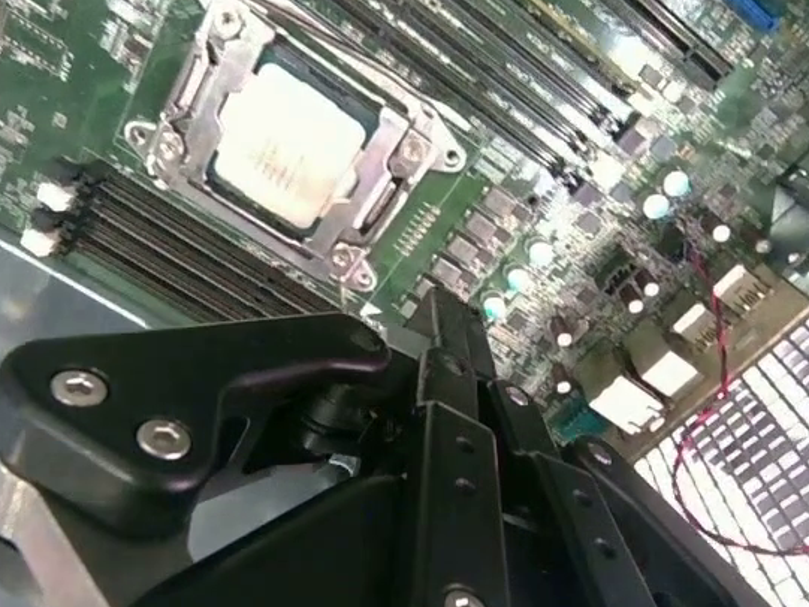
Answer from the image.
Question: gripper aperture needed for the cpu? I need it in cm.
Answer: 4.8 centimeters

Question: what is distance of the motherboard to the camera
I need it in cm.
Answer: 21.6 centimeters

Question: how far is it the cpu at column 286, row 144 to the motherboard at column 558, row 223
I need it in cm.
Answer: 10.0 centimeters

Question: For this image, determine the depth of the cpu. I need it in cm.
Answer: 19.9 centimeters

